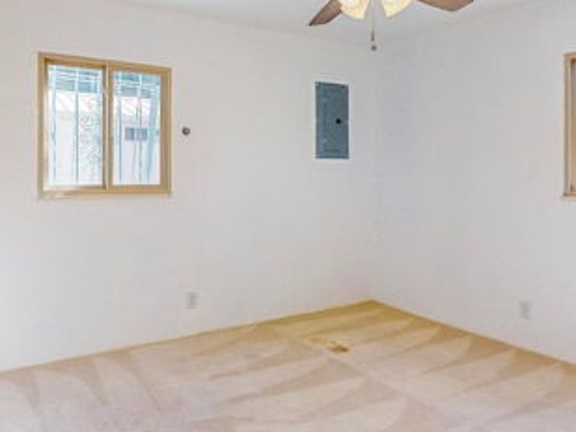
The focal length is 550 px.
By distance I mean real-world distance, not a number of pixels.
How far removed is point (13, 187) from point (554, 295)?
3.54 meters

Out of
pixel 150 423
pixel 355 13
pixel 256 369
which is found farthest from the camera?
pixel 256 369

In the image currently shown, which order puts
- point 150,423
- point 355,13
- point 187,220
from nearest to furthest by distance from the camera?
point 355,13 → point 150,423 → point 187,220

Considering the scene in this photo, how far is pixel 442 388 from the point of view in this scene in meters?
3.19

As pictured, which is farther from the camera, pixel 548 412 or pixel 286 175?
pixel 286 175

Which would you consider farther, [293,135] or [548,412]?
[293,135]

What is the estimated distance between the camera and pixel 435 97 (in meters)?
4.36

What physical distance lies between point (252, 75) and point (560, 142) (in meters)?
2.43

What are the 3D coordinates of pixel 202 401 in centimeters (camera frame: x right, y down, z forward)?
(-44, 100, 319)

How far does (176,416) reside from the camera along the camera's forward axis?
119 inches

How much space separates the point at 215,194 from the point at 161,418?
1.84 m

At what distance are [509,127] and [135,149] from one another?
271cm

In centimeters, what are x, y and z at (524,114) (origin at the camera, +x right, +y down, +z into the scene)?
(166, -71, 360)

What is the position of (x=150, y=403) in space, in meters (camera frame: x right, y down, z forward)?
(-0.71, 0.99, 3.21)

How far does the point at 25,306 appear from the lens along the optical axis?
3838 mm

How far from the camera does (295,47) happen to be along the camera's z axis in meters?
4.64

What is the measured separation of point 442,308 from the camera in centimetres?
445

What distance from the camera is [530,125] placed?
3.57 metres

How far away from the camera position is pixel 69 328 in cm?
397

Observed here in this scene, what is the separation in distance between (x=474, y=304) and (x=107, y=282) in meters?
2.66

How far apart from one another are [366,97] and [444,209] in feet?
4.52

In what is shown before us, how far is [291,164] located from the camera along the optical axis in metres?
4.74

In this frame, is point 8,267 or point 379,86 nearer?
point 8,267
